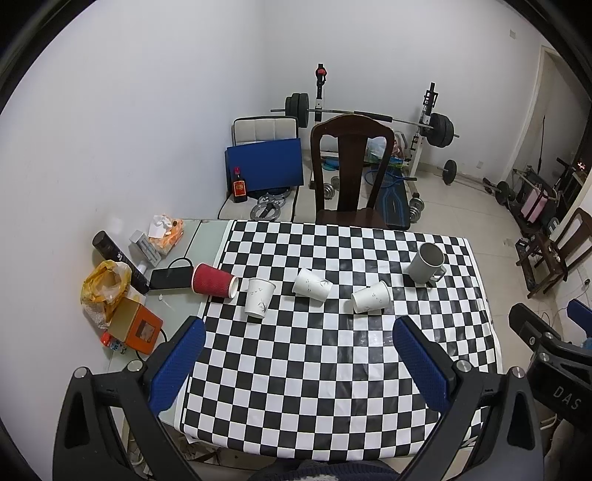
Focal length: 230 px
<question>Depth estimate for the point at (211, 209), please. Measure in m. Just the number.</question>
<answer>1.168</answer>
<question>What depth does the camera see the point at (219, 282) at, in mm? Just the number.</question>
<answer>567</answer>
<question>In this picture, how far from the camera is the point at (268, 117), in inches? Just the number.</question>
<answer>47.5</answer>
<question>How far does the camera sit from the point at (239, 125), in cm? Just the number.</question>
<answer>122.7</answer>
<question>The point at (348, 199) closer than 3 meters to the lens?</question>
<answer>yep</answer>
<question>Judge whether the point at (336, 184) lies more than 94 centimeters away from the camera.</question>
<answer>yep</answer>
